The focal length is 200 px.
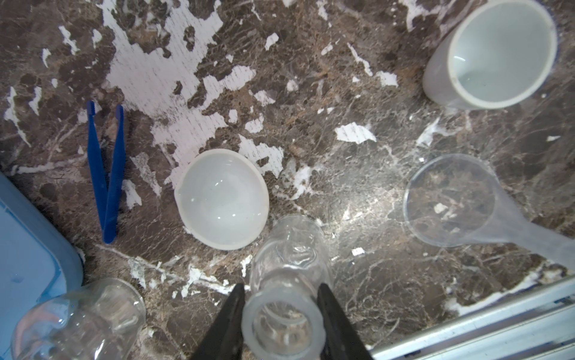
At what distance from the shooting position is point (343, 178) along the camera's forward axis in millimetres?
147

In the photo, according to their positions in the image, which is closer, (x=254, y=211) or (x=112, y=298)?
(x=254, y=211)

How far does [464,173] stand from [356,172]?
0.237ft

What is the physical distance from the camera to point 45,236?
0.169m

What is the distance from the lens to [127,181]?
16.8cm

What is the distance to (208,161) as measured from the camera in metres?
0.135

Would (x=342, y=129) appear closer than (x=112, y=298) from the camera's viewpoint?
Yes

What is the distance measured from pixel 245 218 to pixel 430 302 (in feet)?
0.511

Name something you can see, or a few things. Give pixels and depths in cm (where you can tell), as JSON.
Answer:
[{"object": "small clear flask", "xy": [289, 246]}, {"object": "bench", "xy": [373, 280], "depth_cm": 15.8}, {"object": "deeper white bowl", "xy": [494, 53], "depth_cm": 11.0}, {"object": "blue lid", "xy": [28, 265]}, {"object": "dark blue tweezers", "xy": [116, 176], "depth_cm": 16.2}, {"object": "shallow white bowl", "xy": [221, 199], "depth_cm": 14.5}]

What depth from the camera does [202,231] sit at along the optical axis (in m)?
0.145

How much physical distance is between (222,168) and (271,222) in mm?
55

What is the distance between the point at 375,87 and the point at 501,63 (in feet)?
0.202

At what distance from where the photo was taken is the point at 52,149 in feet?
0.561

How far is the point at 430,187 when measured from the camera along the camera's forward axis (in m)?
0.142

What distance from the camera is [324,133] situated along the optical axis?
0.471 feet

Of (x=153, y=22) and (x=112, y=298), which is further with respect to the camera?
(x=112, y=298)

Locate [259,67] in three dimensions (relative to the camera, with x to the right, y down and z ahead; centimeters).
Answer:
(-1.5, -7.4, 14.1)

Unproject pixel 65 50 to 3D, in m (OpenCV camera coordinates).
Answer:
(-0.165, -0.093, 0.155)
